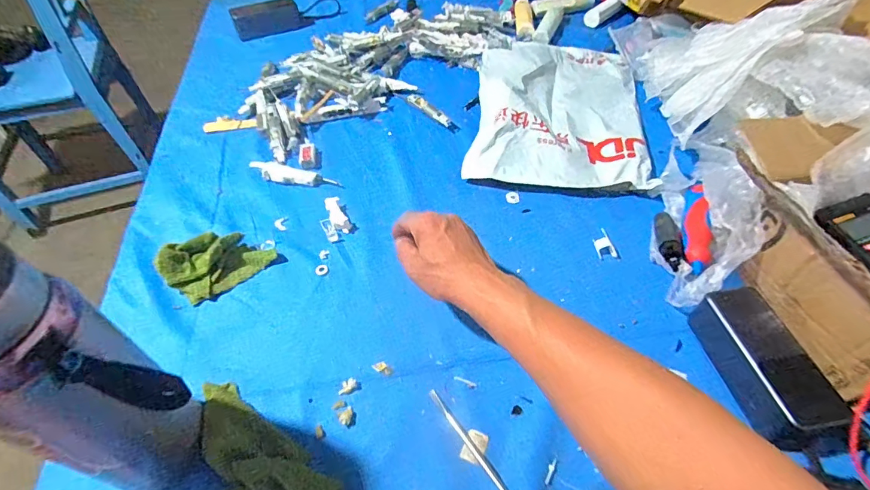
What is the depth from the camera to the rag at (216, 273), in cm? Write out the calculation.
Opposite edges: (182, 295), (275, 248)
True size parallel to the image plane ≈ 11.5 cm
Size in the image = √((275 - 182)² + (295 - 248)²) = 104 px
Focal length ≈ 430 px
Depth = focal length × true size / size in the image = 430 × 11.5 / 104 = 47.5 cm
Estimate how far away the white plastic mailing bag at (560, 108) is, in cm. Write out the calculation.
Opposite edges: (461, 177), (656, 178)
True size parallel to the image plane ≈ 30.1 cm
Size in the image = √((656 - 461)² + (178 - 177)²) = 195 px
Depth = focal length × true size / size in the image = 430 × 30.1 / 195 = 66.4 cm
